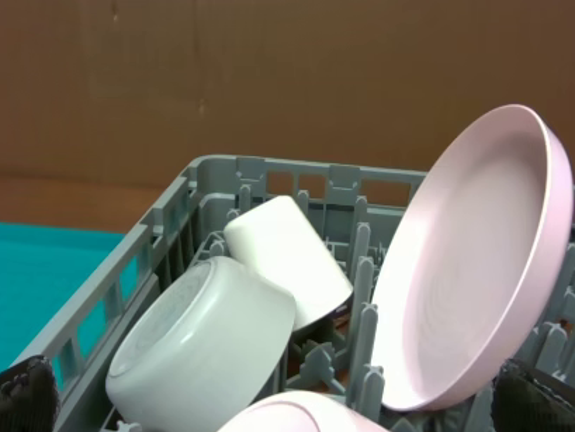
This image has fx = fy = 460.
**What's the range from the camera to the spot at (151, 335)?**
23.8 centimetres

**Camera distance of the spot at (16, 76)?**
59.3 centimetres

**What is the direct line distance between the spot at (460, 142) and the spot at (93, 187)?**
50.9 centimetres

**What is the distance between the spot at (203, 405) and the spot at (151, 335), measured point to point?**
4.9 centimetres

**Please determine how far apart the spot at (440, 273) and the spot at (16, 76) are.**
58.8 centimetres

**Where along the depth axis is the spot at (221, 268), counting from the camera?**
24.8 centimetres

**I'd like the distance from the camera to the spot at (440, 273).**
31.3 centimetres

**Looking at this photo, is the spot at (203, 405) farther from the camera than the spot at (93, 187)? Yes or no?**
No

